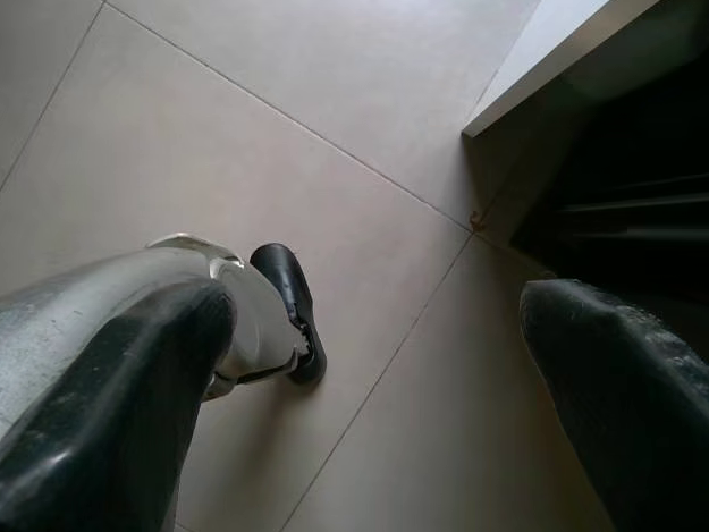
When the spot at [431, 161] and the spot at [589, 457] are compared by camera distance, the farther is the spot at [431, 161].
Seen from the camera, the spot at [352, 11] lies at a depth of 61 centimeters.
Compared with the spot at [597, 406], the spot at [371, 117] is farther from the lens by 54 centimeters.
